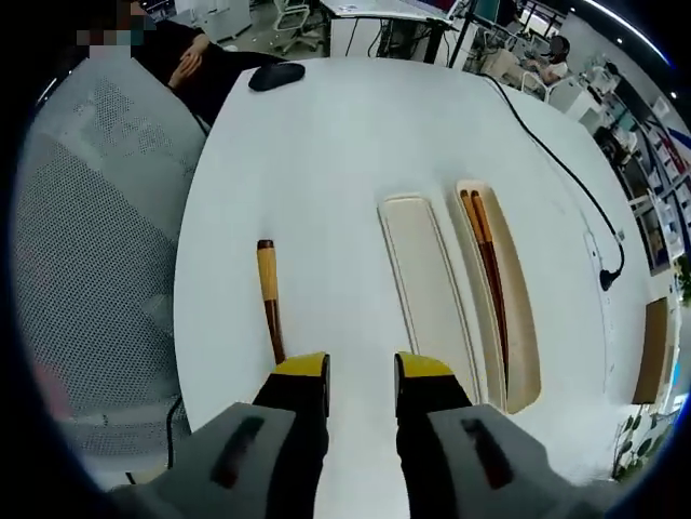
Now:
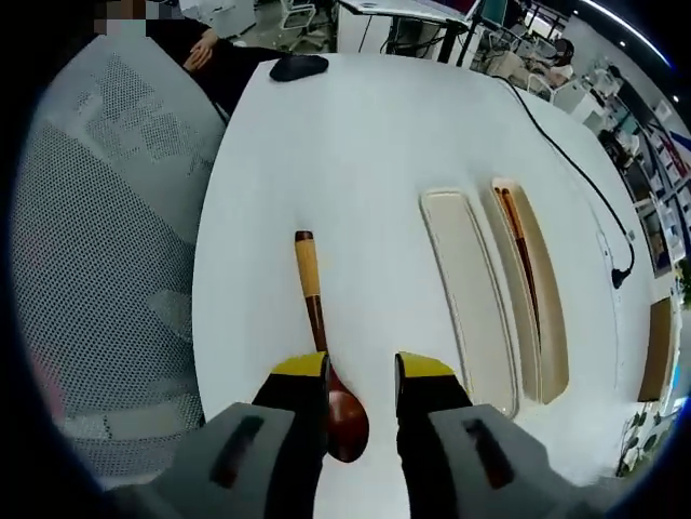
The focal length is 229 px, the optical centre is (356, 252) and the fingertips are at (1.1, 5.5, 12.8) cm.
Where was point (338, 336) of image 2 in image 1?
[294, 338]
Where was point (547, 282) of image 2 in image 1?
[517, 287]
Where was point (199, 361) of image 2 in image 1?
[181, 360]
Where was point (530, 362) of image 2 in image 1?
[494, 371]
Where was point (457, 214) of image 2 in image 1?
[417, 219]
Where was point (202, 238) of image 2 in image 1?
[184, 244]
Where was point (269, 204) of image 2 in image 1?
[239, 214]
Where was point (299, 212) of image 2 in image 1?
[264, 221]
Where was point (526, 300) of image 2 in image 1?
[488, 305]
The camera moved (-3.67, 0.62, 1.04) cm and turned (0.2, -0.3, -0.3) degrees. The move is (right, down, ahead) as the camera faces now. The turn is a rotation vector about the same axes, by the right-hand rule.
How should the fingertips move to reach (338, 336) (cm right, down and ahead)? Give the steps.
Same point in image 1: (294, 338)
Lens distortion: too large to triangulate
Depth ≈ 16.3 cm
Right of the camera ≈ -1.4 cm
Down from the camera ≈ 6.3 cm
Offset = (right, down, depth) − fingertips = (-1.4, 6.3, 16.3) − (1.1, 5.5, 12.8) = (-2.5, 0.8, 3.5) cm
Is that point where the fingertips would close? no
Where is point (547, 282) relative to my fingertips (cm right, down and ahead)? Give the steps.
Same point in image 1: (517, 287)
Lens distortion: too large to triangulate
Depth ≈ 17.1 cm
Right of the camera ≈ 19.5 cm
Down from the camera ≈ 3.0 cm
Offset = (right, down, depth) − fingertips = (19.5, 3.0, 17.1) − (1.1, 5.5, 12.8) = (18.4, -2.5, 4.3) cm
Is that point where the fingertips would close? no
